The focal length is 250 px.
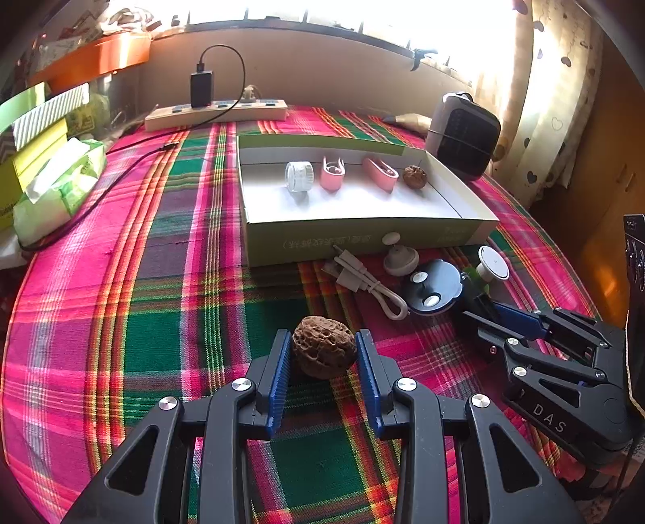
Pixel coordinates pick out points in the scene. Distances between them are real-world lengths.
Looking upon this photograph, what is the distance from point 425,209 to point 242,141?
0.20m

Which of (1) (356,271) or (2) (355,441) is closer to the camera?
(2) (355,441)

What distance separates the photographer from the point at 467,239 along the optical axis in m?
0.21

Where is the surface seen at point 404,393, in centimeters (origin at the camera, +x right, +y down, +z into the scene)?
(2.7, 3.9, 7.2)

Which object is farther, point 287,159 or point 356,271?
point 287,159

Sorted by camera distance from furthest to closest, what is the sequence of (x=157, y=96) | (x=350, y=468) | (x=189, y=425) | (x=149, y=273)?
(x=157, y=96), (x=149, y=273), (x=350, y=468), (x=189, y=425)

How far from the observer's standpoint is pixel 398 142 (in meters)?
0.40

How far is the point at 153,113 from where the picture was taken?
0.30 meters

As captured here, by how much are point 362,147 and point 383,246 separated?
6.00 inches

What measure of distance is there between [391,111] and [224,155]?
1.764 ft

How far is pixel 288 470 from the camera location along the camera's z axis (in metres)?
0.09

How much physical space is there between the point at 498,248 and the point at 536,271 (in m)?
0.08

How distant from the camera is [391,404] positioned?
0.233 ft

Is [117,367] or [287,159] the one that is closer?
[117,367]

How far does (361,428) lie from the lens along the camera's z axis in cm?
10.4

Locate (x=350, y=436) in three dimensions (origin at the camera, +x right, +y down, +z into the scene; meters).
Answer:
(0.014, 0.078, 0.101)

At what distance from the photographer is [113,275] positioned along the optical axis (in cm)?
12.7

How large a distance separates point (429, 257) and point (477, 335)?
0.276 ft

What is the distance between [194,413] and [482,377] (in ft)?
0.54

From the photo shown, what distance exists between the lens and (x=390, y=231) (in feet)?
0.53

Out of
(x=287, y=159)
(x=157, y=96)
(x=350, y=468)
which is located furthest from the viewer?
(x=157, y=96)

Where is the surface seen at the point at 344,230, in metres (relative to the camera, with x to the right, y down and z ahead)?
(0.014, -0.026, 0.150)

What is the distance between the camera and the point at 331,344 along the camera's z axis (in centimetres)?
10.3
